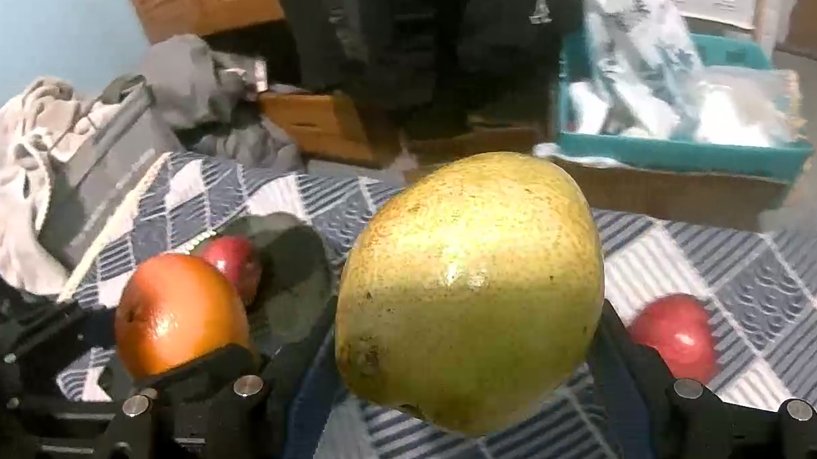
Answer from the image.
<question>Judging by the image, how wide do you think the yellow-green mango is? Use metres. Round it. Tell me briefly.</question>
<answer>Just about 0.06 meters.</answer>
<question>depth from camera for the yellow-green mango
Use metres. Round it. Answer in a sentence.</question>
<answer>It's about 0.08 meters away.</answer>
